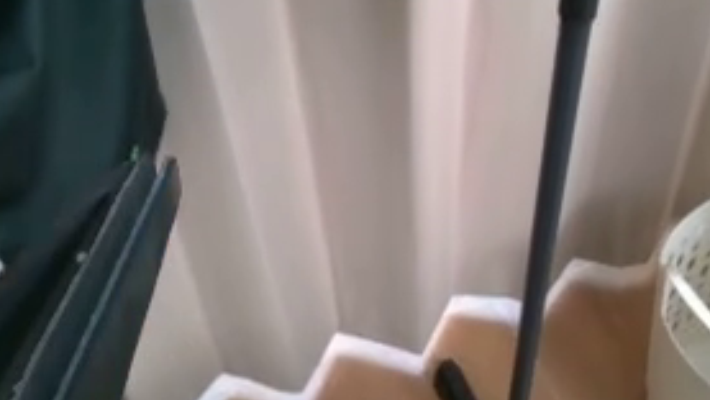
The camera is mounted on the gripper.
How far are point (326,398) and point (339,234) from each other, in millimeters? 283
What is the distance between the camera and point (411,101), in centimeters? 92.7
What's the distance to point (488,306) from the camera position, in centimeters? 133.7
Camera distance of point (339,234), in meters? 1.123
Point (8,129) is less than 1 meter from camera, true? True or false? True
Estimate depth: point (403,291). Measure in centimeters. 118.1
